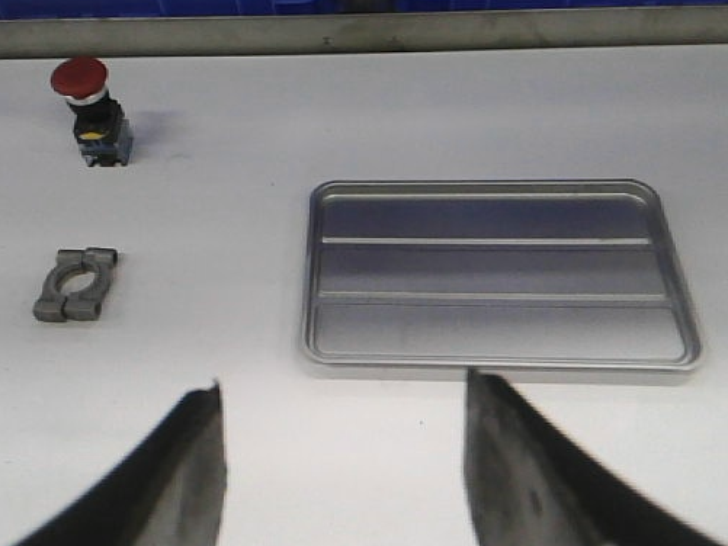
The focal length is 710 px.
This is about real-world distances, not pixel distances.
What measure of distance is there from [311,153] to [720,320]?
29.2 centimetres

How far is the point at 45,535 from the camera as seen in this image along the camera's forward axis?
7.5 centimetres

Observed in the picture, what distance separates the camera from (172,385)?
16.71 inches

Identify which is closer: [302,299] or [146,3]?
[302,299]

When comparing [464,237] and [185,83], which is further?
[185,83]

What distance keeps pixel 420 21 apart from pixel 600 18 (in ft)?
0.47

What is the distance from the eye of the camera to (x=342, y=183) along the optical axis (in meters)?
0.50

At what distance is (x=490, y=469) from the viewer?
94 mm

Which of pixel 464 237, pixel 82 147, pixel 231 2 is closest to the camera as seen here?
pixel 464 237

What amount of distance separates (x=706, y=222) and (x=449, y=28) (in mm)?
248

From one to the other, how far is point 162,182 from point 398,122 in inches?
7.31

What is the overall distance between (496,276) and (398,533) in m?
0.17

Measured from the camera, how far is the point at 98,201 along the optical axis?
0.51 meters

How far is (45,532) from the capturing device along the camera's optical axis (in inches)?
2.91

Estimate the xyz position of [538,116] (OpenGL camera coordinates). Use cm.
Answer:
(13.3, 12.0, -55.1)

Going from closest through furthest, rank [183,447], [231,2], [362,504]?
[183,447]
[362,504]
[231,2]

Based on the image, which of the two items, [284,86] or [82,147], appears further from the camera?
[284,86]

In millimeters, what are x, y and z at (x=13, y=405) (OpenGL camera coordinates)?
(-206, -78, -419)

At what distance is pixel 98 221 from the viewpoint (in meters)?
0.50

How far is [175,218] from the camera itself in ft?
1.64

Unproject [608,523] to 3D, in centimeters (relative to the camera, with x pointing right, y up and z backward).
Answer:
(2.5, -2.5, -7.5)

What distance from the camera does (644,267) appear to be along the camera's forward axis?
46.3 centimetres

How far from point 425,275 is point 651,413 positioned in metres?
0.15
